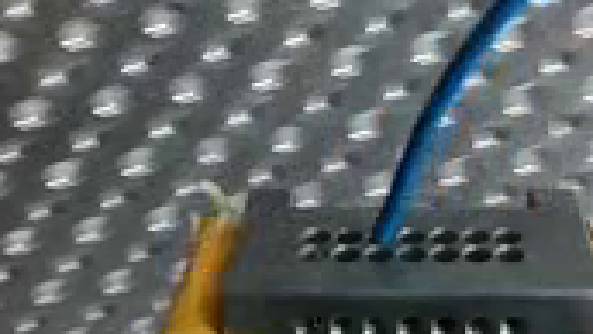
Point [149, 180] sits 27.7 centimeters from the camera.
The camera is separated from point [53, 142] by 27.1 centimeters.
Along the camera's viewing axis, point [132, 301] is 30.6 centimeters out.
